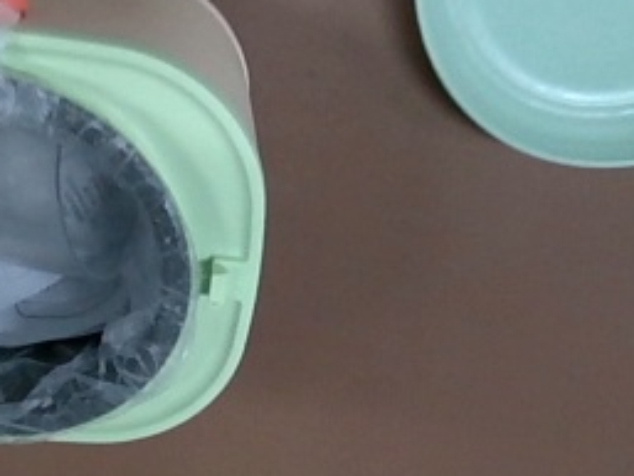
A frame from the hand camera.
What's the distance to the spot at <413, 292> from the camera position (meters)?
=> Approximately 0.533 meters.
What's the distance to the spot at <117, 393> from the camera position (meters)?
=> Approximately 0.323 meters.
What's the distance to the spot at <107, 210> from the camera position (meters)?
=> Approximately 0.305 meters.
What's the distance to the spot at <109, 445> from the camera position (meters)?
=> Approximately 0.570 meters.
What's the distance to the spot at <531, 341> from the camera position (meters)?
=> Approximately 0.555 meters.
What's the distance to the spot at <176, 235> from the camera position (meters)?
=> Approximately 0.305 meters.
